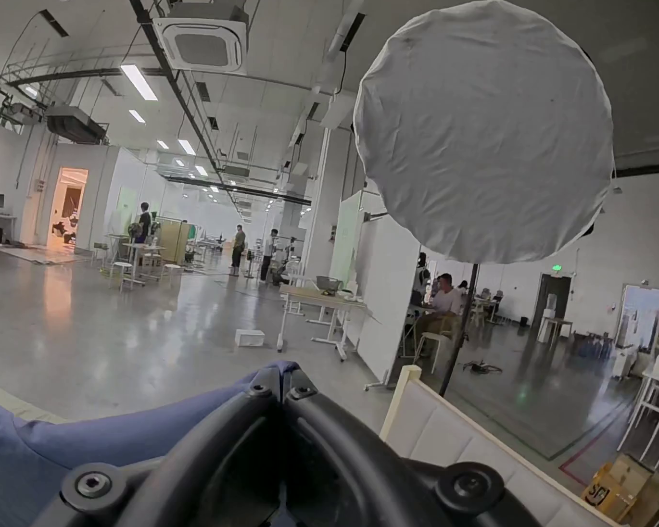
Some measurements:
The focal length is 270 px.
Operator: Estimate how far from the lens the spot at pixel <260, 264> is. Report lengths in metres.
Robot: 6.90 m
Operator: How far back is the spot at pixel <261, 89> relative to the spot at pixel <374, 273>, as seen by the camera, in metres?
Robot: 2.13 m
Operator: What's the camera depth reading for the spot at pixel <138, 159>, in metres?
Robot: 5.89 m
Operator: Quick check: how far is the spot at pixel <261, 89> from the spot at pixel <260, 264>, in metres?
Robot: 4.44 m
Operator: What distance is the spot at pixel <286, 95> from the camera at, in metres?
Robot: 5.71 m
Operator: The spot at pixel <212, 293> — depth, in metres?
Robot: 5.05 m
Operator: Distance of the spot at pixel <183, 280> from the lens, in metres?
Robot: 5.49 m
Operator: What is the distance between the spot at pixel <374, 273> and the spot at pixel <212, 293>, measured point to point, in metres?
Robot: 3.35 m
